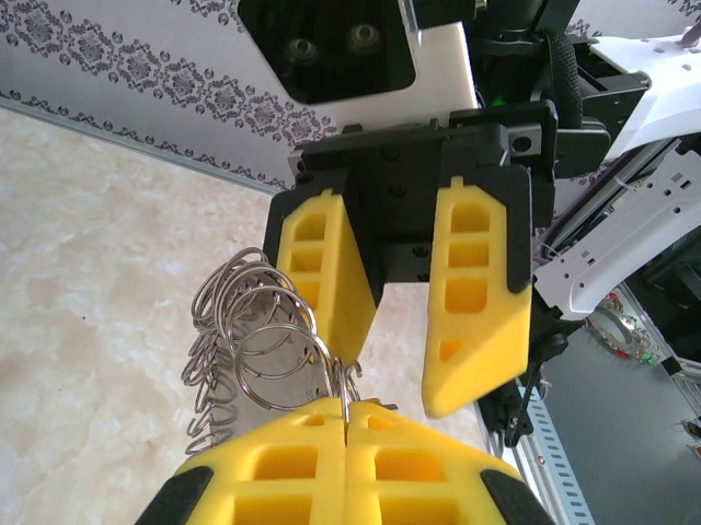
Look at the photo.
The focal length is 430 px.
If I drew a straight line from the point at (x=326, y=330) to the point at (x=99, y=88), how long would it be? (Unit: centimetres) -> 65.0 cm
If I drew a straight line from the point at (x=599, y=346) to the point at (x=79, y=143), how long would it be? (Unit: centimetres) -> 87.7 cm
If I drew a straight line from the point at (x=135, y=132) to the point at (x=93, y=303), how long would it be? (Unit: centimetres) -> 35.4 cm
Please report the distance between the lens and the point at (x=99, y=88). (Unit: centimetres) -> 60.5 cm
